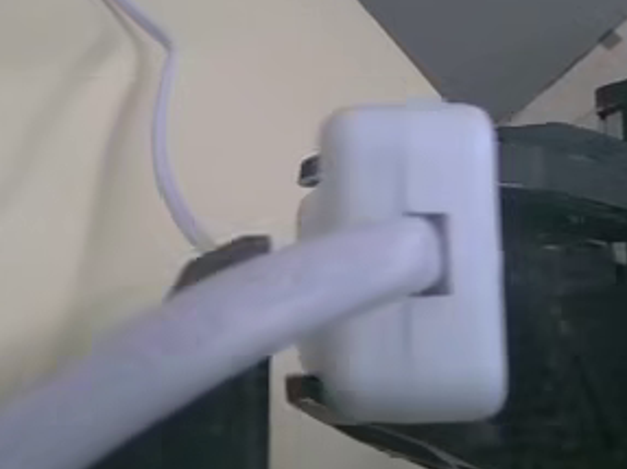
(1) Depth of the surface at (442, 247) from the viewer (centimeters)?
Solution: around 7.4 centimeters
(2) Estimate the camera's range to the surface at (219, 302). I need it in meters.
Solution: around 0.067 meters
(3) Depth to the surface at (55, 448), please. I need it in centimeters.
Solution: around 6.8 centimeters
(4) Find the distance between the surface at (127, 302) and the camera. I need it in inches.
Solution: around 9.7 inches
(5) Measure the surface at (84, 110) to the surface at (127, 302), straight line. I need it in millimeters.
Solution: around 79 millimeters
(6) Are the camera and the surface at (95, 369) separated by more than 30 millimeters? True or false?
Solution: true
